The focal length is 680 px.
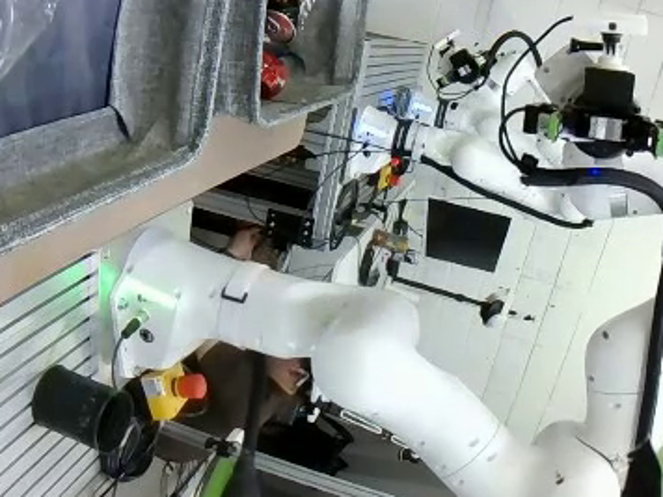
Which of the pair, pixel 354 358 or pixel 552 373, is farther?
pixel 552 373

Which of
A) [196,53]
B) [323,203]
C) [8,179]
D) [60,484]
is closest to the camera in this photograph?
[8,179]

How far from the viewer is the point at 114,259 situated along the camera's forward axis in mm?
848

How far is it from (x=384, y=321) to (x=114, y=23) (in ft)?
1.561

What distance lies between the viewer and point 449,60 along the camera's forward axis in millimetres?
1775

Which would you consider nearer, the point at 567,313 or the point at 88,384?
the point at 88,384

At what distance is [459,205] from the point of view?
2811mm

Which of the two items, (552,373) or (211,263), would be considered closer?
(211,263)

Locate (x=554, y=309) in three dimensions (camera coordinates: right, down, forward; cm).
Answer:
(123.7, 33.6, 361.5)

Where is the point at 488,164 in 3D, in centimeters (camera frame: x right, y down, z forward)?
(44.7, -24.4, 189.1)

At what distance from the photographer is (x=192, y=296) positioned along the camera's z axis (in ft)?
2.803

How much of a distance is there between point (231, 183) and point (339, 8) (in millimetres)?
1429

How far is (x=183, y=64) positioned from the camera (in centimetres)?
51.3

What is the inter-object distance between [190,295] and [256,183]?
1363 mm

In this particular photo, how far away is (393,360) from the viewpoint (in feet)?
2.516

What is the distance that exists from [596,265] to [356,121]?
2100 millimetres

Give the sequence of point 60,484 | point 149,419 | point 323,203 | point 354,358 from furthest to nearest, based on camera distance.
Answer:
point 323,203 > point 149,419 > point 60,484 > point 354,358

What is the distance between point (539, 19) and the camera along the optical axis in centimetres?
326.4

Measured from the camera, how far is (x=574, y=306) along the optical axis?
357.4 centimetres

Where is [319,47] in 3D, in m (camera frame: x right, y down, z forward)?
(-0.018, -0.254, 0.830)

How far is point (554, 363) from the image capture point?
12.201 ft

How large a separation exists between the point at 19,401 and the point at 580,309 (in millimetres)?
3347

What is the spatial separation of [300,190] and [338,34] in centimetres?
132.3
